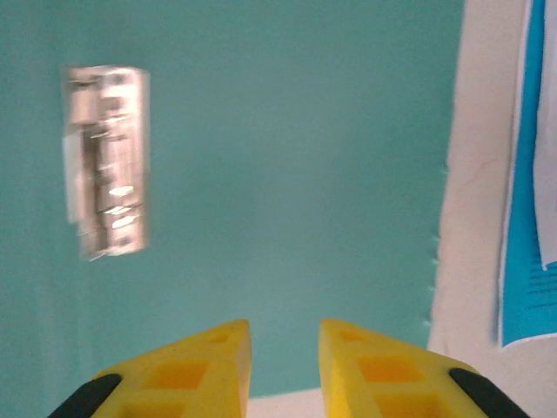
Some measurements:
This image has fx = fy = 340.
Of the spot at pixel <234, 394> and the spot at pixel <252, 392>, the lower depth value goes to the spot at pixel <234, 394>.
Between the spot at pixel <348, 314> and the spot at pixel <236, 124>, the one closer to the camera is the spot at pixel <236, 124>.
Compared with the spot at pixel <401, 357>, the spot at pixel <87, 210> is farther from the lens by 0.115 meters.
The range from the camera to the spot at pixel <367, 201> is 0.227 meters.
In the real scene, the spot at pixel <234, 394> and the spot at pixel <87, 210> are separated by 0.157 meters, point to point.
